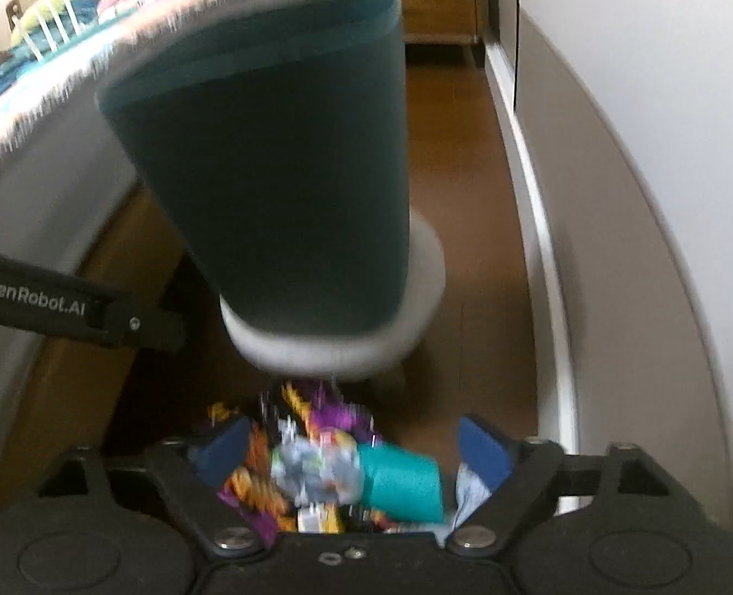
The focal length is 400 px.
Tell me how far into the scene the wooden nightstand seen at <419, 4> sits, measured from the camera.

approximately 38.9 in

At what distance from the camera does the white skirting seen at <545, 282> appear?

approximately 19.6 in

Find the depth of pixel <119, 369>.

approximately 15.9 in

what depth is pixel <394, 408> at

approximately 20.6 in

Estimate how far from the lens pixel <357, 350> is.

approximately 16.0 in

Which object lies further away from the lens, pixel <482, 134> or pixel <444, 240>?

pixel <482, 134>

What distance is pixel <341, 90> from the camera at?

approximately 8.2 in

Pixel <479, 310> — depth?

approximately 23.7 in

